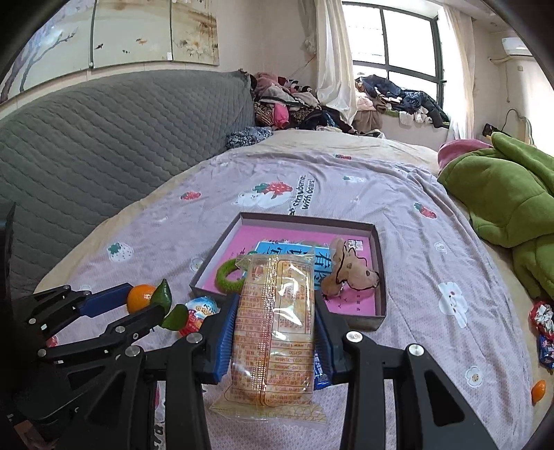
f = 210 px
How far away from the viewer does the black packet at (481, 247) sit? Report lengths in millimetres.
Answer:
Not in view.
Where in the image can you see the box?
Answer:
(305, 220)
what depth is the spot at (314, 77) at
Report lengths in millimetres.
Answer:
Roughly 1936 mm.
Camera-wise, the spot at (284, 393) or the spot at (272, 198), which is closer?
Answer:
The spot at (284, 393).
